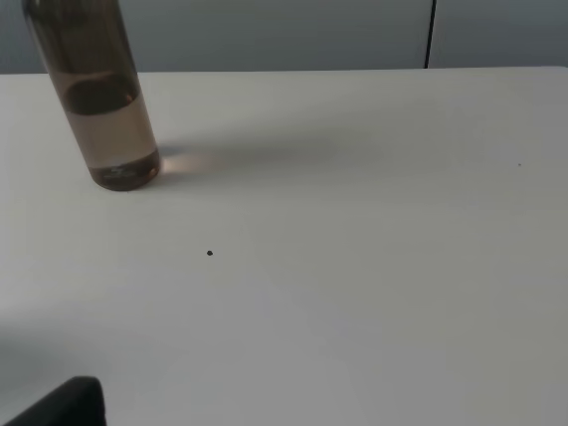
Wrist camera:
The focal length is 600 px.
Along the line the hand is pointing, how far ahead of the fingertips does the bottle seen at 100,101 lie? Give it in inches. Number only. 15
Say whether the bottle seen at 100,101 is left of the gripper. (yes/no) yes
